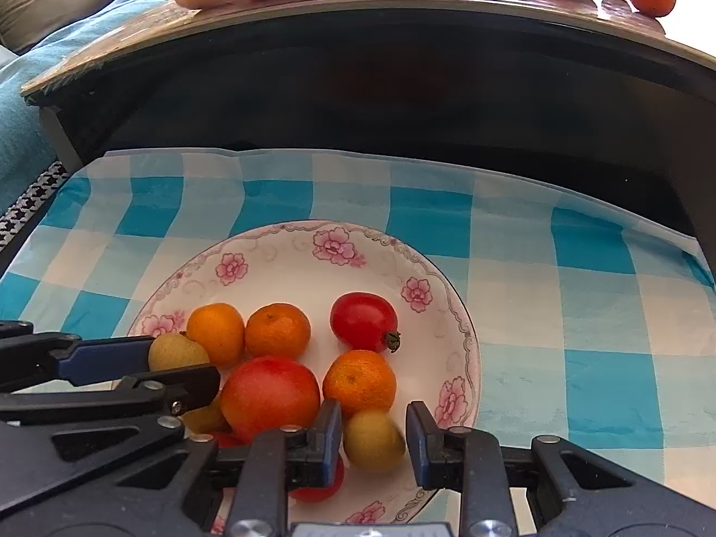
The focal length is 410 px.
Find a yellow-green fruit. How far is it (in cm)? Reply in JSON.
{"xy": [373, 442], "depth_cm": 15.7}
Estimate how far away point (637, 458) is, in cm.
16.3
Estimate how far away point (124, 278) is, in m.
0.262
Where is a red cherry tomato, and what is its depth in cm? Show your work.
Position in the image: (361, 318)
Edges: (330, 322), (397, 322)
Apparent size = 397 − 330 = 67 px
Real size ≈ 3.3 cm
Depth = focal length × real size ÷ apparent size = 410 × 3.3 ÷ 67 = 20.2 cm
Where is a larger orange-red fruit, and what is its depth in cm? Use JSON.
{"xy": [267, 393], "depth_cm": 16.2}
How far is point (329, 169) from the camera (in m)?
0.269
